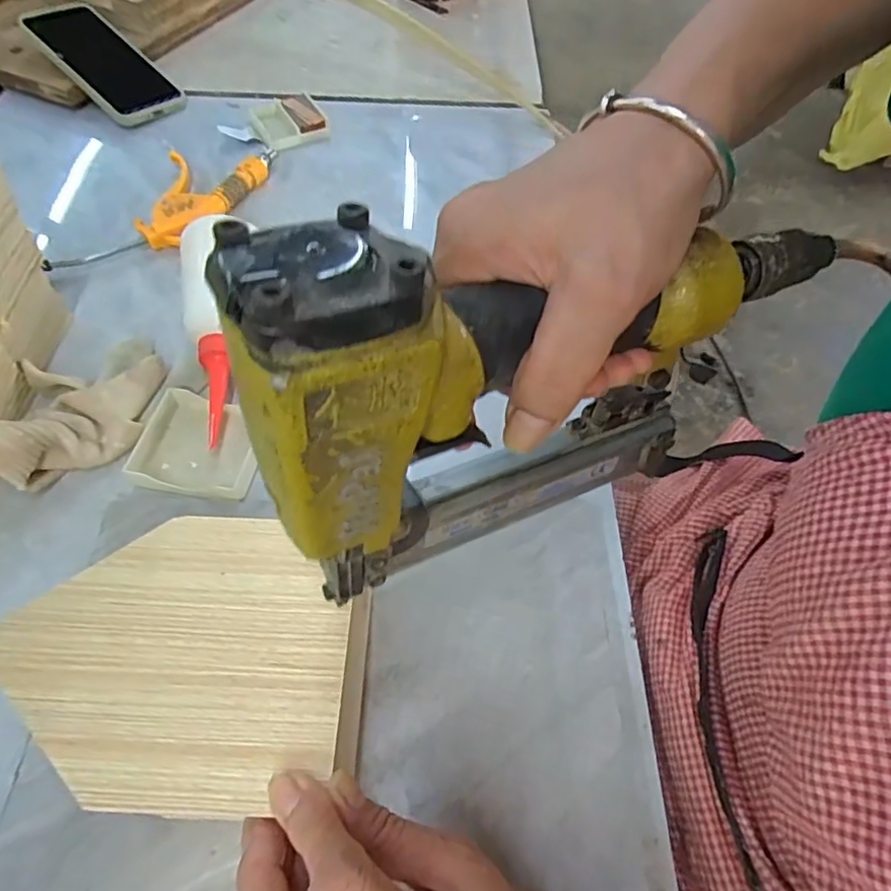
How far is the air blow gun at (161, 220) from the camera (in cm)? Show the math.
Endpoints: (43, 268), (274, 152)
Actual size ≈ 23.2 cm
Apparent size = √((274 - 43)² + (268 - 152)²) = 258 px
Focal length ≈ 600 px
Distance = focal length · actual size / apparent size = 600 · 23.2 / 258 = 54.0 cm
